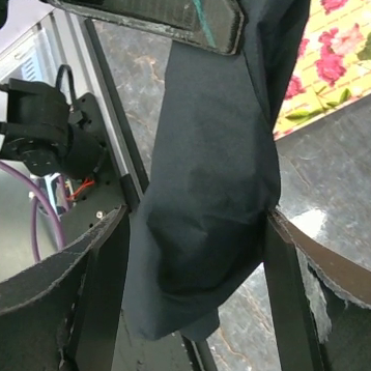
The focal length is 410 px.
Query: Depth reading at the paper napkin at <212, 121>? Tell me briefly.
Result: It's 13.1 cm away.
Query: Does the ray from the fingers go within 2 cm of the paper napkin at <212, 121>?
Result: No.
